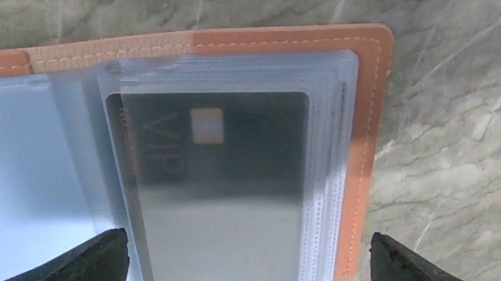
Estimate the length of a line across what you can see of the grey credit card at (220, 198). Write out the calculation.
Real size ≈ 5.4 cm
Edges: (127, 200), (304, 198)
Apparent size = √((304 - 127)² + (200 - 198)²) = 177 px
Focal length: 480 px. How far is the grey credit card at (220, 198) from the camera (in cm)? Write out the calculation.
Depth = focal length × real size / apparent size = 480 × 5.4 / 177 = 14.6 cm
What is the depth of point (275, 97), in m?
0.129
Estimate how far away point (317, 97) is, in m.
0.131
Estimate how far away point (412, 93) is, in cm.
16.4
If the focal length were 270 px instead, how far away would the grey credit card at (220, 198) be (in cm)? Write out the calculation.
Depth = focal length × real size / apparent size = 270 × 5.4 / 177 = 8.2 cm
